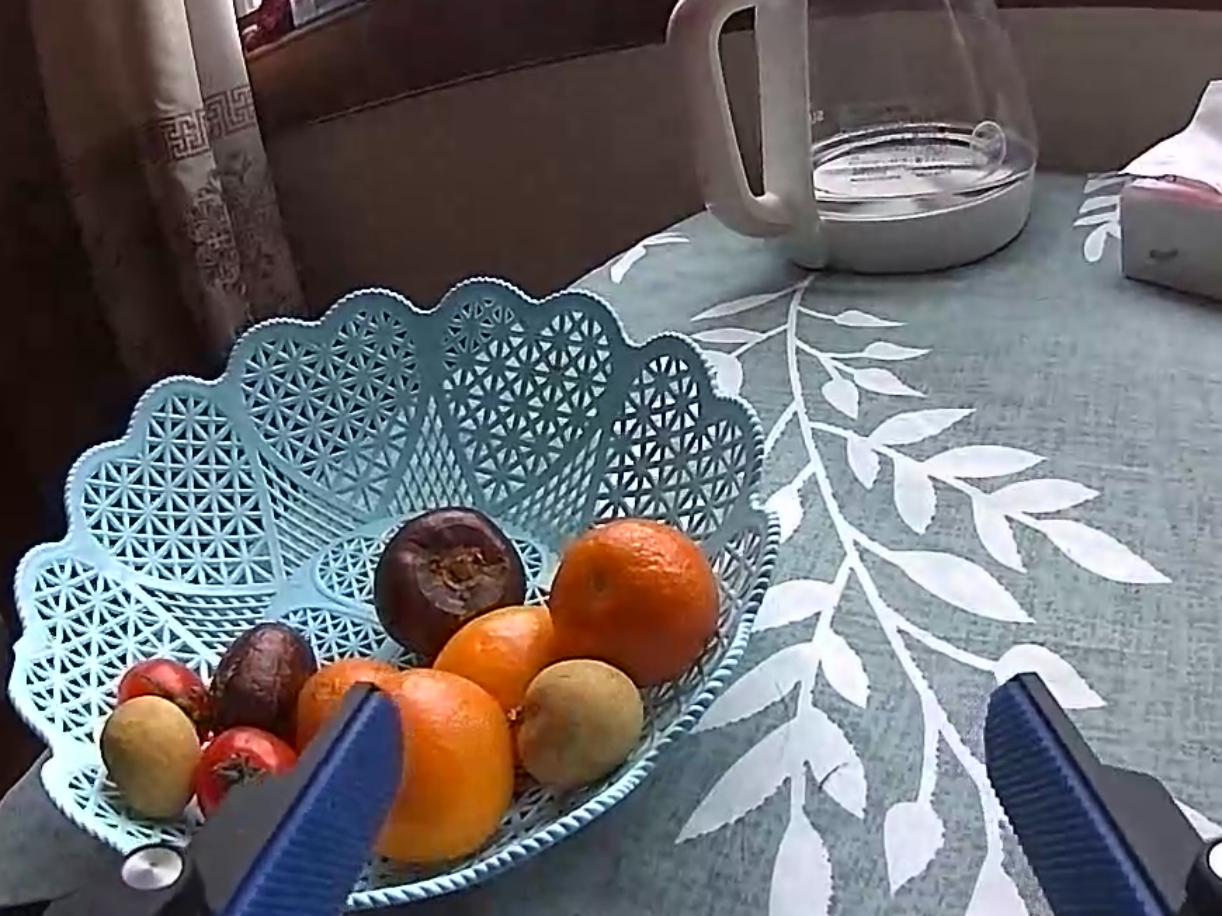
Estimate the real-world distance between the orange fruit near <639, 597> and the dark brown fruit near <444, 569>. Close to 7.0 centimetres.
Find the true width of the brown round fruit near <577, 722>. Maybe 2.7 centimetres.
